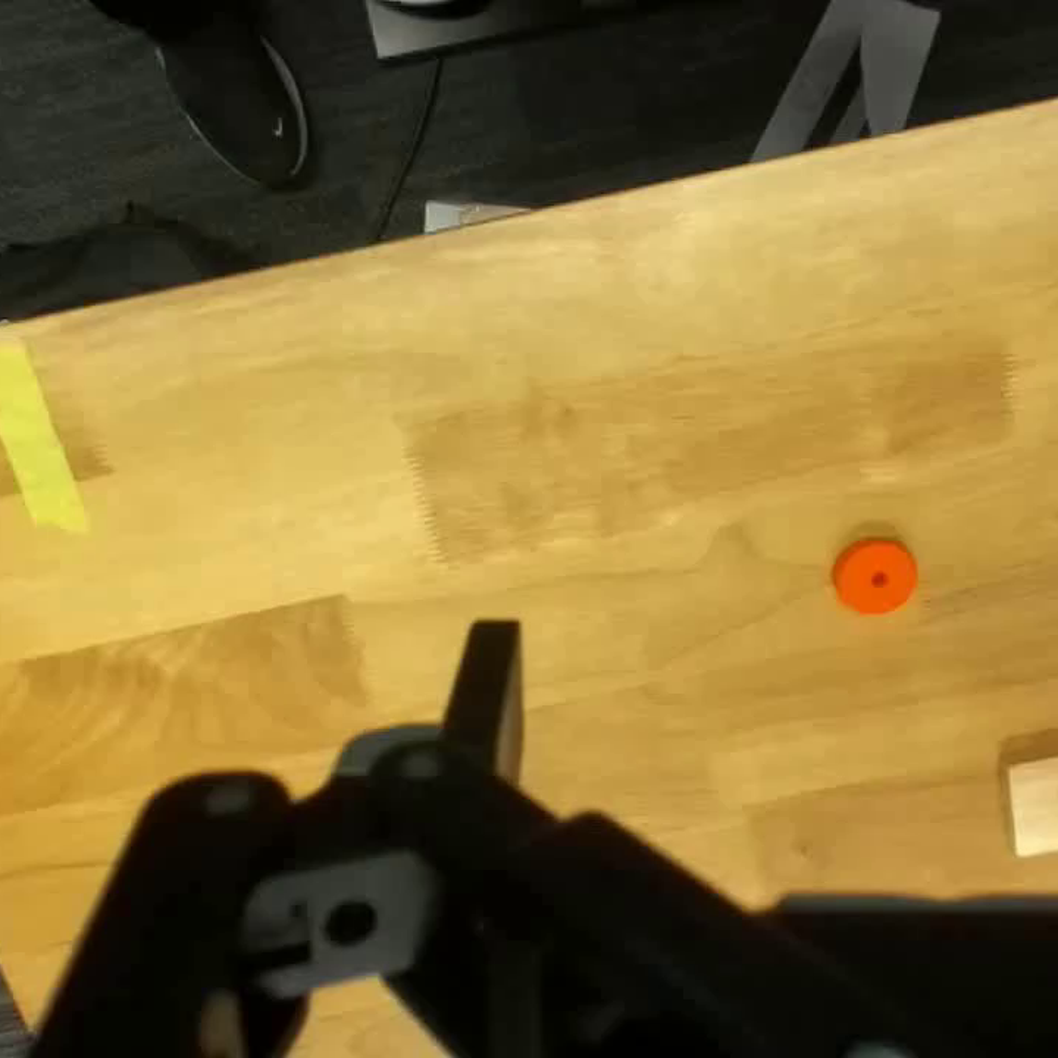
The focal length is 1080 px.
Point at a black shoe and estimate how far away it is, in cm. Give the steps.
Location: (231, 78)
Edges: (197, 131), (288, 71)
Span in pixels = sqrt((288 - 197)^2 + (131 - 71)^2) = 109 px
Physical span ≈ 11.8 cm
Depth = focal length * physical span / span in pixels = 1080 * 11.8 / 109 = 116.9 cm
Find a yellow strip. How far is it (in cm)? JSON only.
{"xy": [3, 365], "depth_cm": 47.2}
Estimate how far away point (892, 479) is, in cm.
49.6
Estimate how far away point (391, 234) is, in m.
1.254
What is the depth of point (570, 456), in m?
0.490
